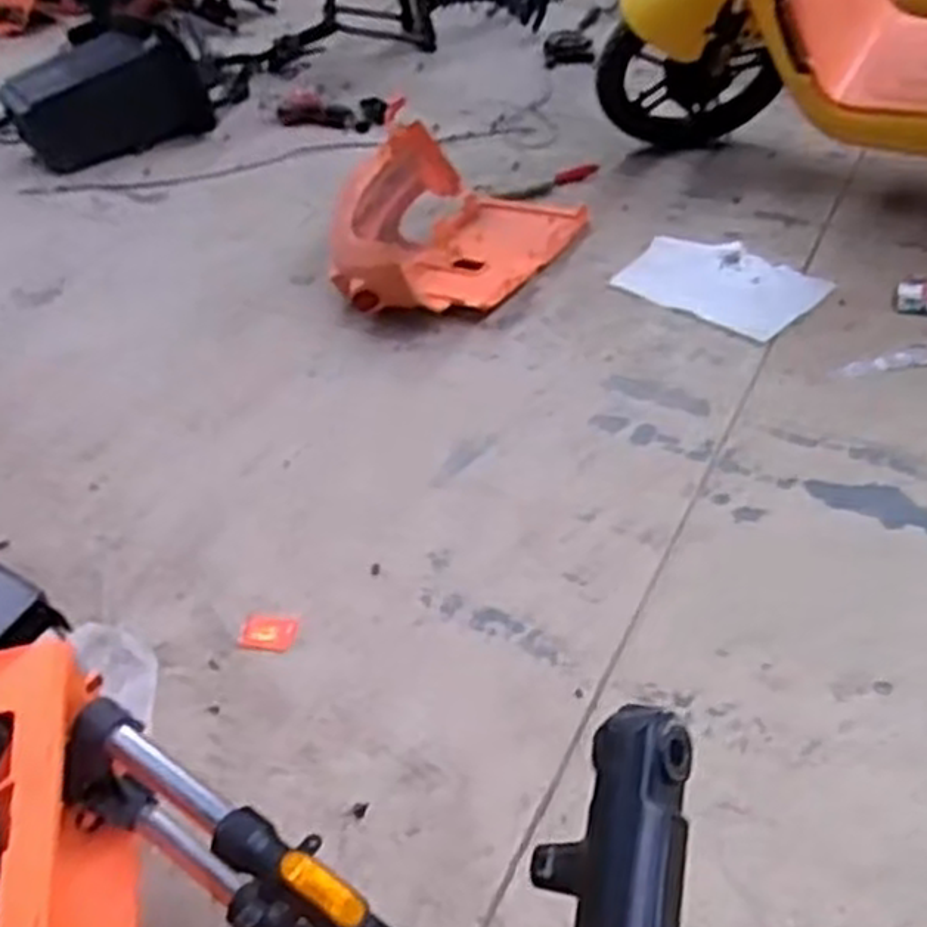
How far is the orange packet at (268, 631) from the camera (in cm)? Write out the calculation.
Edge pixels: (240, 631), (296, 636)
Actual size ≈ 6.8 cm
Size in the image = √((296 - 240)² + (636 - 631)²) = 56 px
Focal length ≈ 1040 px
Depth = focal length · actual size / size in the image = 1040 · 6.8 / 56 = 126.3 cm
